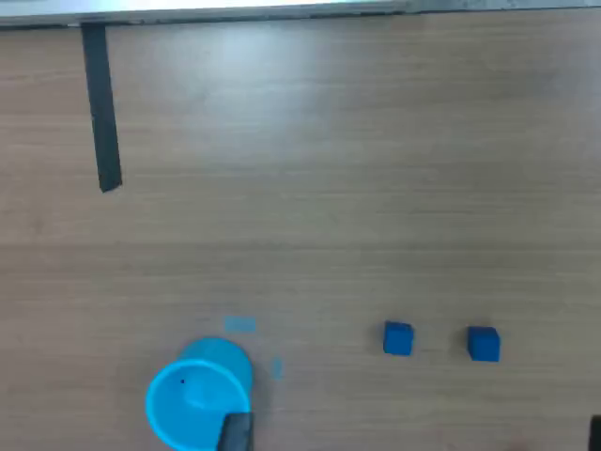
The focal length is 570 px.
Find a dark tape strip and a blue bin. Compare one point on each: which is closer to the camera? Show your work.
Dark tape strip: pixel (92, 33), depth ~ 54.5 cm
Blue bin: pixel (205, 385), depth ~ 61.4 cm
Compare the depths: 54.5 < 61.4
Closer: dark tape strip
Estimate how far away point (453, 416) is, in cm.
60.7
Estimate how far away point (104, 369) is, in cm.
62.3
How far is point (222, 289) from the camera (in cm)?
59.4
